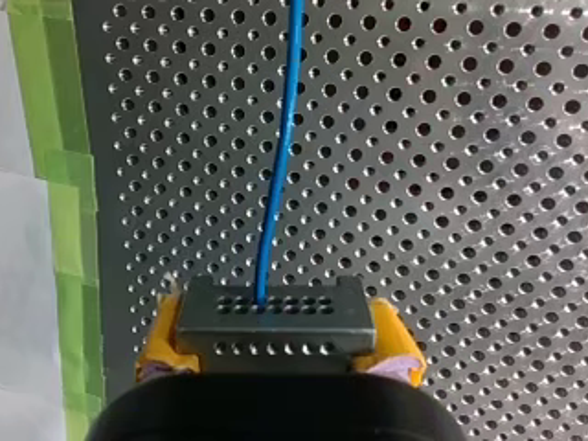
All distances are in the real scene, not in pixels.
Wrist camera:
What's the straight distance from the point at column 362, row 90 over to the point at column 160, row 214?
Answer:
17.5cm
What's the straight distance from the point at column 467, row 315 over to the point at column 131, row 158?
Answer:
26.6cm
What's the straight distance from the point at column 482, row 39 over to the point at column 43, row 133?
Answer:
30.7cm
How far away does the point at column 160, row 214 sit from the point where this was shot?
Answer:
41.6cm
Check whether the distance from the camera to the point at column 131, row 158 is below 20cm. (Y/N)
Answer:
N
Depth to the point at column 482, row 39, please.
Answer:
32.6cm
